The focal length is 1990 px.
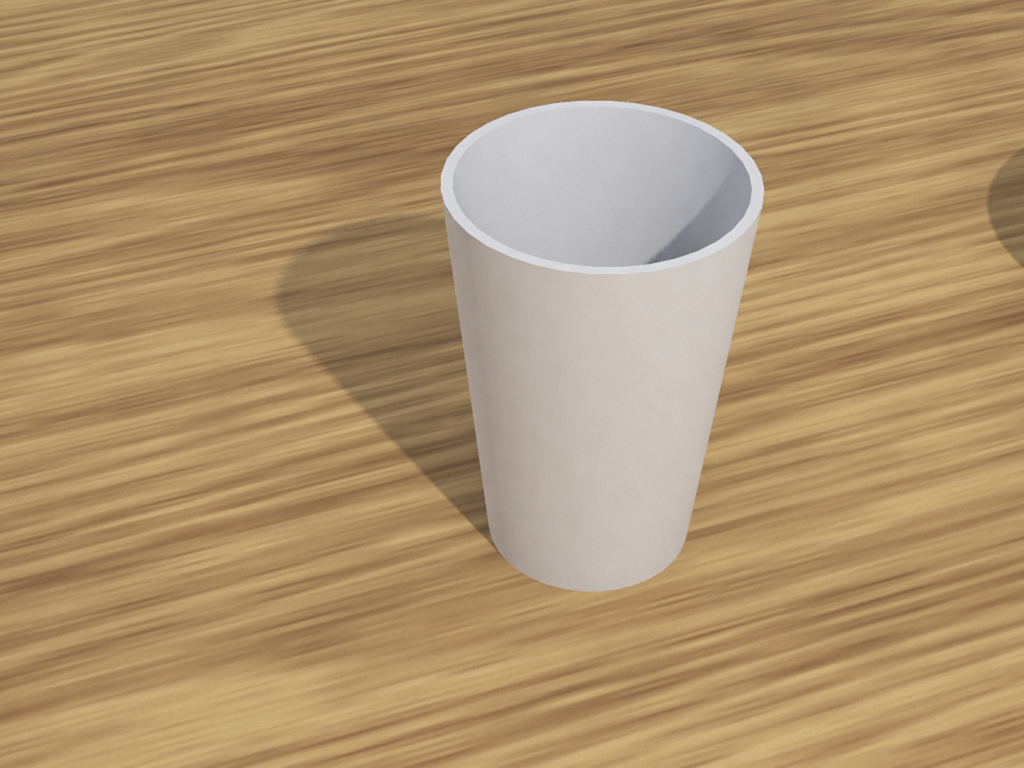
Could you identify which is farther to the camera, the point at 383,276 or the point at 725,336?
the point at 383,276

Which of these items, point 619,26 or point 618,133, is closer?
point 618,133

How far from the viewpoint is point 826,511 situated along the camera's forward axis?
0.58 m

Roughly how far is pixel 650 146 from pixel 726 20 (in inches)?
11.67

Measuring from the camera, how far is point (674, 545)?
554 millimetres

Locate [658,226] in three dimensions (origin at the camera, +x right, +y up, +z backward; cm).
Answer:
(4.0, 4.3, -54.5)

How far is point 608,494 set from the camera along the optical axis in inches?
20.58

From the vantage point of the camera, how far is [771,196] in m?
0.71

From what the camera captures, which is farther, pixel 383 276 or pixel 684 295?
pixel 383 276

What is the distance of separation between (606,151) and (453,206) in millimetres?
64

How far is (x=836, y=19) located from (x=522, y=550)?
0.35m

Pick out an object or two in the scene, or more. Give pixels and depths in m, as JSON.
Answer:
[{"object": "cup", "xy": [596, 342], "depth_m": 0.485}]

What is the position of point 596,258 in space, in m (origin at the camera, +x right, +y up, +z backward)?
(0.024, 0.035, -0.555)

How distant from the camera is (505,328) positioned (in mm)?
493

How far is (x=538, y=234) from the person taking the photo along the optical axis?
1.796ft

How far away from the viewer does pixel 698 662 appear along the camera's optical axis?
0.53 metres

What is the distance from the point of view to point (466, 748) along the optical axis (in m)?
0.51

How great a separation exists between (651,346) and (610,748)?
0.10 m
